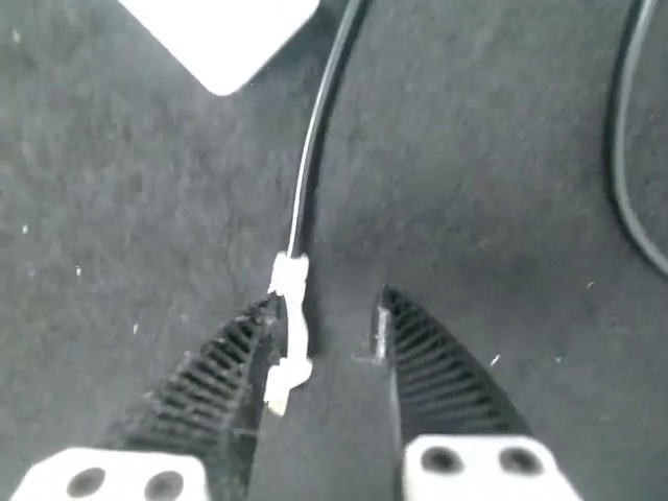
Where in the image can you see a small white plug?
(297, 335)

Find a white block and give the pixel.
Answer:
[220,36]

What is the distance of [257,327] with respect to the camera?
114 mm

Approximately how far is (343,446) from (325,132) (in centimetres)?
10.8

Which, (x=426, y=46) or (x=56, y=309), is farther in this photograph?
(x=56, y=309)

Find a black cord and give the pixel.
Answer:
(309, 152)

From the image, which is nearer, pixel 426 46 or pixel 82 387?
pixel 426 46

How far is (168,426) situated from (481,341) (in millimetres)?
97

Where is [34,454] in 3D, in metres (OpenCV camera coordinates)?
(-0.104, 0.075, 0.168)

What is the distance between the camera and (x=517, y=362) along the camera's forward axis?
14.9 cm

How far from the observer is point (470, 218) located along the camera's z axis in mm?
128

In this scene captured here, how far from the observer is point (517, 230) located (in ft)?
0.423

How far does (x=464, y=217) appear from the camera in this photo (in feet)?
0.419

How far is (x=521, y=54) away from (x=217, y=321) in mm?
109

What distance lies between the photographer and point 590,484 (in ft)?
0.557

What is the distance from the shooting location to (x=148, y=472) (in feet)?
0.241

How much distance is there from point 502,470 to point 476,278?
2.69 inches

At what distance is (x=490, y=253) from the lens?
0.132m

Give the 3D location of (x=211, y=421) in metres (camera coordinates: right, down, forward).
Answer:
(-0.021, 0.032, 0.086)
